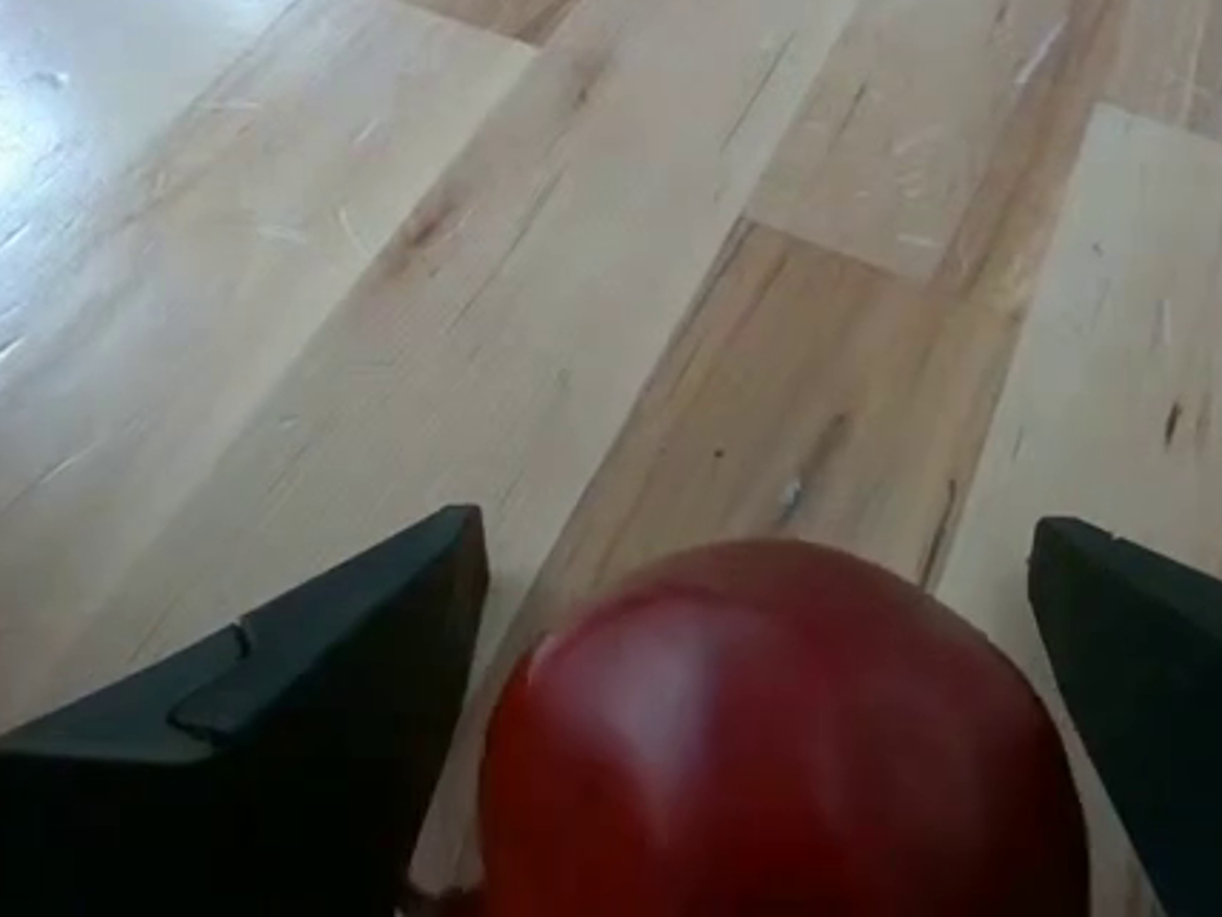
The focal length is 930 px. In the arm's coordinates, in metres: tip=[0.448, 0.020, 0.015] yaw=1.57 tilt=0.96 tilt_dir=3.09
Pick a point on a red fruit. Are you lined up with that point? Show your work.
Red fruit: pixel (780, 744)
Spot straight below the gripper: (759, 571)
Error right in the image ≈ -0.004 m
Error up in the image ≈ -0.027 m
Image right, in the arm's axes = (cos(yaw), sin(yaw)) = (cos(1.57), sin(1.57)) = (0.001, 1.000)
Image up, in the arm's axes = (-sin(yaw), cos(yaw)) = (-1.000, 0.001)
Move = error right × image right + error up × image up = -0.004 × (0.001, 1.000) + (-0.027) × (-1.000, 0.001) = (0.027, -0.004) m
Target = tip + move = (0.448, 0.020) + (0.027, -0.004) = (0.475, 0.016) m
Distance to move = √(0.027² + (-0.004)²) = 0.027 m
Lined up (within 0.02 m)? 0.027 ≥ 0.02, so no
